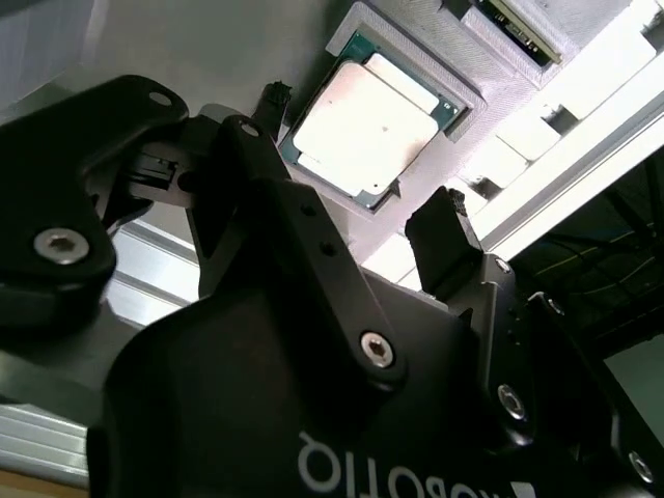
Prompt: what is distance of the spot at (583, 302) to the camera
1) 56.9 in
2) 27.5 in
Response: 1

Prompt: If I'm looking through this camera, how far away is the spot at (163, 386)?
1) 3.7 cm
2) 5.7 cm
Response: 2

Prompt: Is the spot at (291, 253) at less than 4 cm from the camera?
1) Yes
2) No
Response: 2

